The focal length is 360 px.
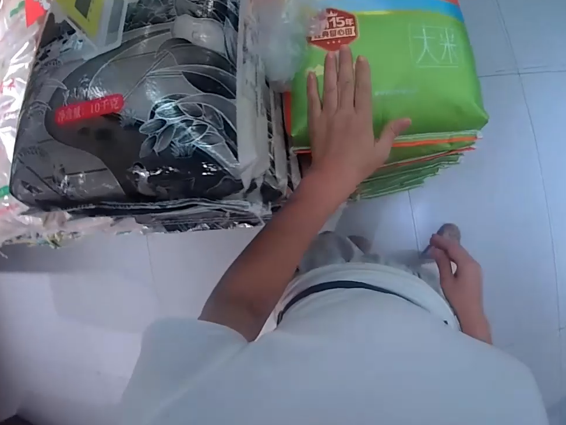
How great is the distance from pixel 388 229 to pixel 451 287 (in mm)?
963

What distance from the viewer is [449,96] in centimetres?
42.3

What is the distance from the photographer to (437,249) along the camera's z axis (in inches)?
21.41

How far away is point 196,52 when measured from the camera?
299 millimetres

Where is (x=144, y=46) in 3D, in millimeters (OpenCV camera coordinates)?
(-140, -147, 296)

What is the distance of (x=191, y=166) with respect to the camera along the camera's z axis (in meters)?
0.296

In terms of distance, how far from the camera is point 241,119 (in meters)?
0.306

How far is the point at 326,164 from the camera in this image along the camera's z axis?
16.80 inches

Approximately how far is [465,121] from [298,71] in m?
0.243

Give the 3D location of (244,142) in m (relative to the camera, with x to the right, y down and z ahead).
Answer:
(-0.034, -0.059, 0.309)

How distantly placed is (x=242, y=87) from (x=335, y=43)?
0.604 ft

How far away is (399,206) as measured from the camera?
1.438 m

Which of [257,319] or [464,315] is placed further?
[464,315]

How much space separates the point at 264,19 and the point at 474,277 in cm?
47.5

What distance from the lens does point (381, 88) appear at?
16.92 inches

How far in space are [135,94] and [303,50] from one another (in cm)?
22.8

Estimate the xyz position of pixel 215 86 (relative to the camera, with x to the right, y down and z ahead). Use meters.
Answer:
(-0.062, -0.105, 0.296)

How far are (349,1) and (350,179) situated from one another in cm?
24.5

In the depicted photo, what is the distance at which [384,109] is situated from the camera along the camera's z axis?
435mm
